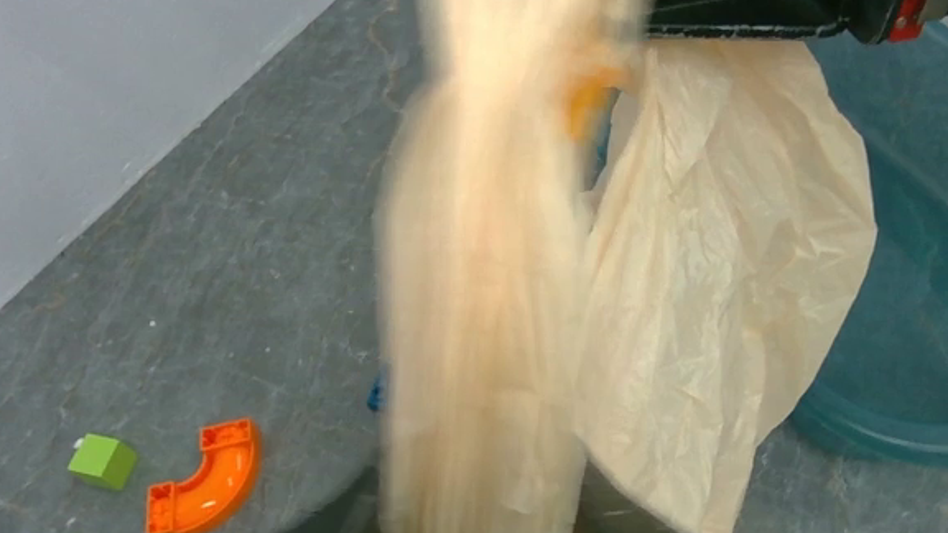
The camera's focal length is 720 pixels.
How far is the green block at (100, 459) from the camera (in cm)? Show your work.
True span ≈ 3.4 cm
Edges: (77, 448), (128, 474)
Span in the image = √((128 − 77)² + (474 − 448)²) = 57 px
Depth = focal length × true span / span in the image = 720 × 3.4 / 57 = 42.9 cm
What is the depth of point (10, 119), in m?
0.498
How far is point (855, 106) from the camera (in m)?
0.553
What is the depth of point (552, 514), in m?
0.108
